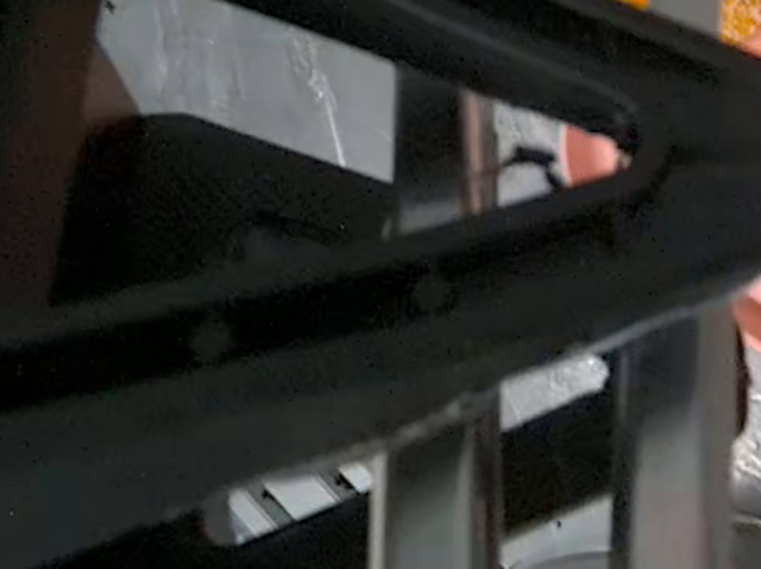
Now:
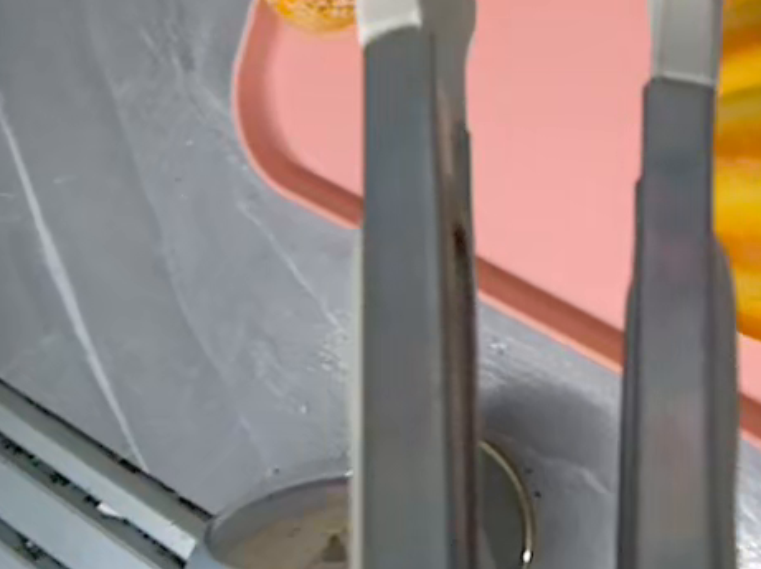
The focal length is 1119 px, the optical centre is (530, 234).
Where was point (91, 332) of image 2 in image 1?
hidden
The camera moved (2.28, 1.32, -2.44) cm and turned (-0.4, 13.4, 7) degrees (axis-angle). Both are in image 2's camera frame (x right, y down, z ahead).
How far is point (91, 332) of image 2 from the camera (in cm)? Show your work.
Same point in image 1: hidden, so can't triangulate
Depth ≈ 41.7 cm
